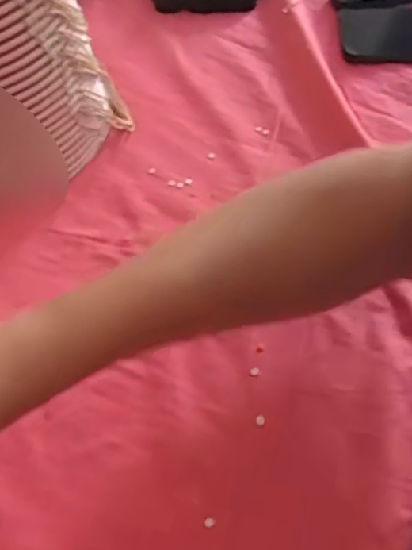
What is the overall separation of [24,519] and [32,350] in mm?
147

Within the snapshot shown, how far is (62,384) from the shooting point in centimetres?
31.5

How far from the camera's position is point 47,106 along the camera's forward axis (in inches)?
18.50

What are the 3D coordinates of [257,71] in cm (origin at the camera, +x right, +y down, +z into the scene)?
(5.3, -19.9, 58.3)

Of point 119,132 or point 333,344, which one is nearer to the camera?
point 333,344

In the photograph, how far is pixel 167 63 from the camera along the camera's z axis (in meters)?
0.594

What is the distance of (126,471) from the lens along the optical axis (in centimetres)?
40.2

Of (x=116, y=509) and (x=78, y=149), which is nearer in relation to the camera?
(x=116, y=509)

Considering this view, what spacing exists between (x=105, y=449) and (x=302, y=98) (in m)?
0.354

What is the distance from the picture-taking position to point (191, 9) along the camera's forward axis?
639 mm

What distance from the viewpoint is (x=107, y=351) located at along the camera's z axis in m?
0.322

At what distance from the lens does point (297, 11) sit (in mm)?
605

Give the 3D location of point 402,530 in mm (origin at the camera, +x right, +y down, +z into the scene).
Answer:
(125, 161, 367)

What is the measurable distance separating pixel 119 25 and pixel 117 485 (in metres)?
0.445

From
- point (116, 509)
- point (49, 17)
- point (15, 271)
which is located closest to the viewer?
point (116, 509)

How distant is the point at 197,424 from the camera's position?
41.1 centimetres

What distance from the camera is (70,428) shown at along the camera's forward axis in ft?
1.369

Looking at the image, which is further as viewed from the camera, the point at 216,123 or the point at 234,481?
the point at 216,123

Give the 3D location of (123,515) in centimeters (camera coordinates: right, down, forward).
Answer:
(-5.0, 15.1, 38.6)

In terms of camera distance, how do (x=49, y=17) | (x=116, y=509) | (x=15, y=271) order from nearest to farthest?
(x=116, y=509) → (x=49, y=17) → (x=15, y=271)

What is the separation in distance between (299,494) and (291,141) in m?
0.305

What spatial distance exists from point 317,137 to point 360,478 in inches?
11.58
